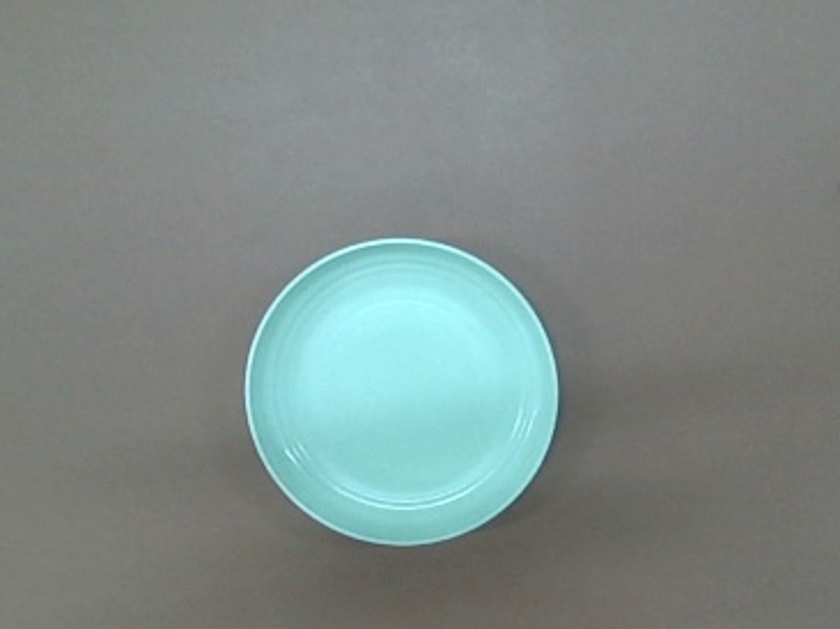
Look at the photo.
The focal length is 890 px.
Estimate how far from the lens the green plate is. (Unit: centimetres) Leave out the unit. 58.2
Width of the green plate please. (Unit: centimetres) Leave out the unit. 19.9
